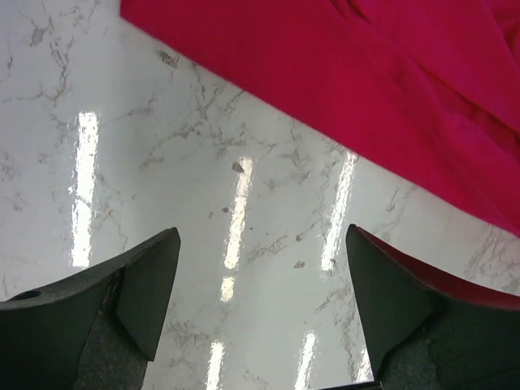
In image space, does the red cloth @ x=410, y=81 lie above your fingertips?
Yes.
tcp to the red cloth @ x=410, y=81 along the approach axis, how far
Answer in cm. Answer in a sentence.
The along-axis distance from the fingertips to the red cloth works out to 16.6cm.
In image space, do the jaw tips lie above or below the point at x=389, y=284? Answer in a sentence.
The jaw tips appear above the point at x=389, y=284 in the image.
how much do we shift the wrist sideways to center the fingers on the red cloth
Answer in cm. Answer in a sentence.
Lining my fingers up with the red cloth takes a sideways move of 12.7cm right.
